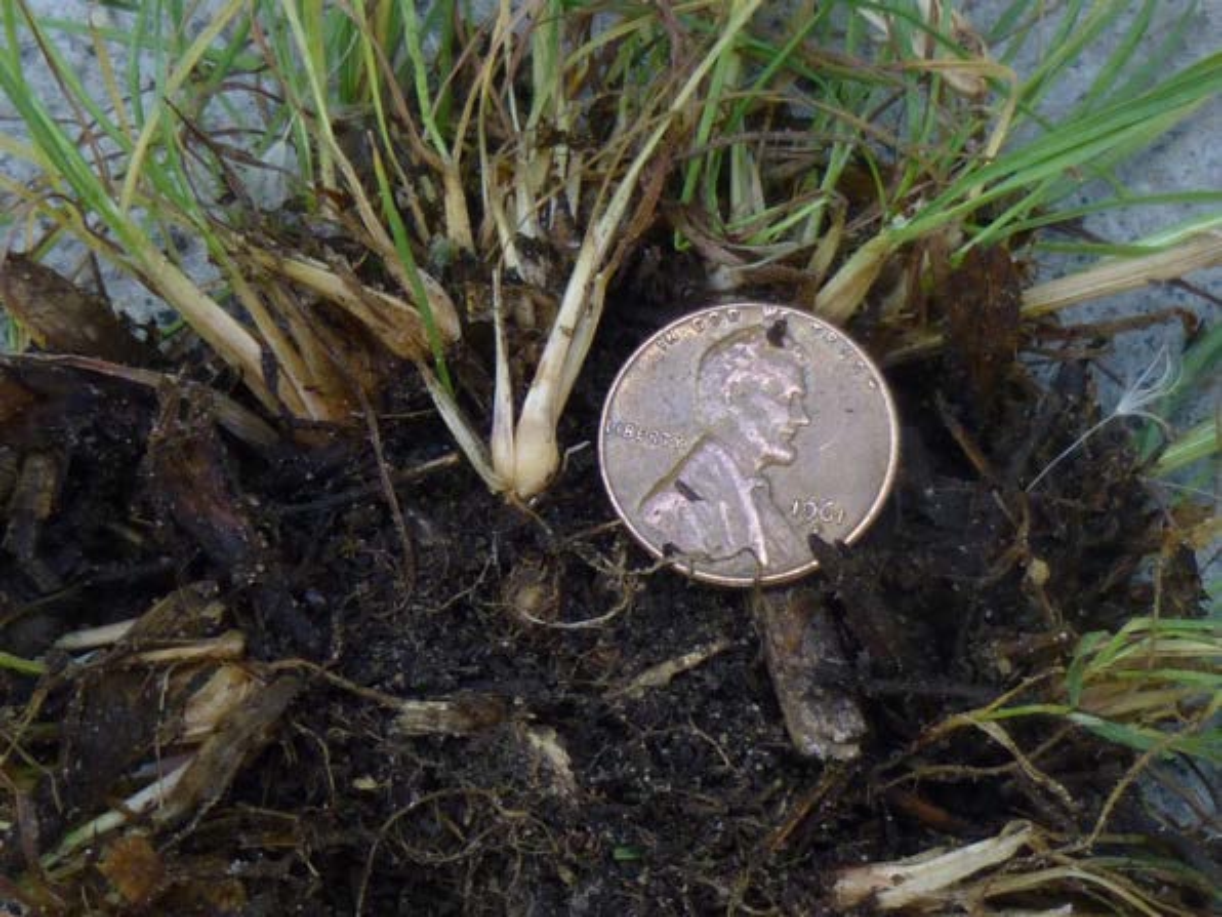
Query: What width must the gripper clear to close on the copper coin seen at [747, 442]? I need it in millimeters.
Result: 19
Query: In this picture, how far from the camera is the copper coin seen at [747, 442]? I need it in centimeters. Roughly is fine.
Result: 13
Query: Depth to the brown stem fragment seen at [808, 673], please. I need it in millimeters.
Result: 130
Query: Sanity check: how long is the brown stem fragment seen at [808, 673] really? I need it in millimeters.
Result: 11
